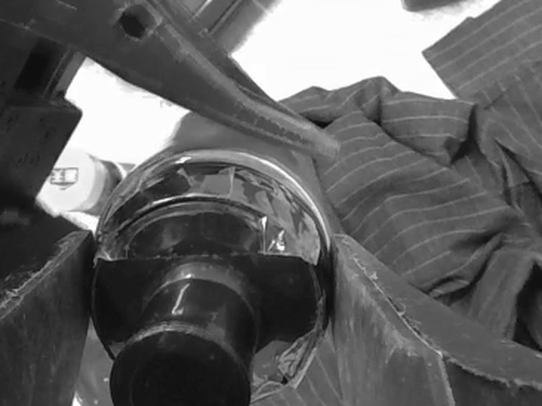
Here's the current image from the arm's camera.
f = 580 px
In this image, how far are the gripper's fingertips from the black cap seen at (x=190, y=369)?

5.1 cm

